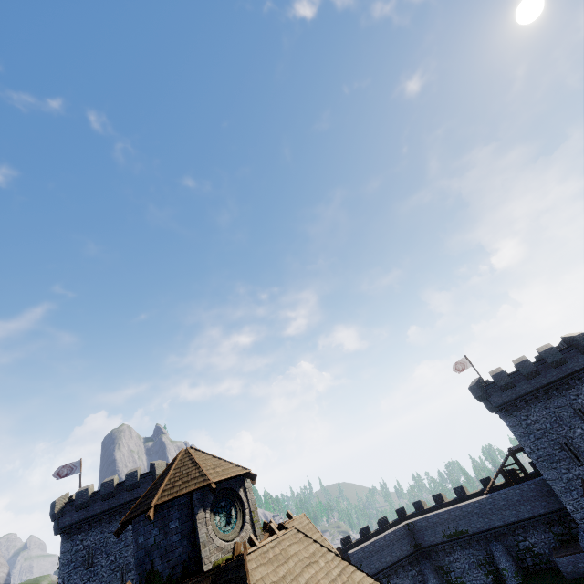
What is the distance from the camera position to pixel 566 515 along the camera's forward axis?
94.7 ft

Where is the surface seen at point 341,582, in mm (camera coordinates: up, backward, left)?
(-11151, -11203, -1908)

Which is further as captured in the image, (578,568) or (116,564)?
(116,564)

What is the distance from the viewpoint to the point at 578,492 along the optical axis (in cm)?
2639

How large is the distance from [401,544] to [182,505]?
35.7 meters

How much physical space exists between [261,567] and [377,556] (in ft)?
110

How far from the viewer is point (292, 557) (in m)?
11.4

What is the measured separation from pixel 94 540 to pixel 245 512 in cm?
2957

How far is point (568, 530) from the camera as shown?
93.6 ft

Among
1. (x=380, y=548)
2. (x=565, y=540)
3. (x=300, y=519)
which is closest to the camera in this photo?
(x=300, y=519)

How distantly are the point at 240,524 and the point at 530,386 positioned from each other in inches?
1234

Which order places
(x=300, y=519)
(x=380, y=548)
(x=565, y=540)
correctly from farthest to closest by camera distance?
(x=380, y=548), (x=565, y=540), (x=300, y=519)

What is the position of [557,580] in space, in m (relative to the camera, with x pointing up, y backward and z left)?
(-26.38, -26.67, -24.21)

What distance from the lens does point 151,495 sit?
1334 centimetres

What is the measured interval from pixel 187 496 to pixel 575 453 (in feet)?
113

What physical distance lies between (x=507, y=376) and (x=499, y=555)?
1849 cm

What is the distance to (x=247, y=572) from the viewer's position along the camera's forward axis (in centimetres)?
1001

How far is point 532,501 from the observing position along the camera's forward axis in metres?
30.2

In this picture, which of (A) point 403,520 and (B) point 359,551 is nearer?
(B) point 359,551

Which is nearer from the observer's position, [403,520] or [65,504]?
[65,504]

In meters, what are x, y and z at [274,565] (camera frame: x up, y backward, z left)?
(-10.01, -10.70, 0.65)

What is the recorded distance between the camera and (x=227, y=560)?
11.2 m

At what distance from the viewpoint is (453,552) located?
33094 mm
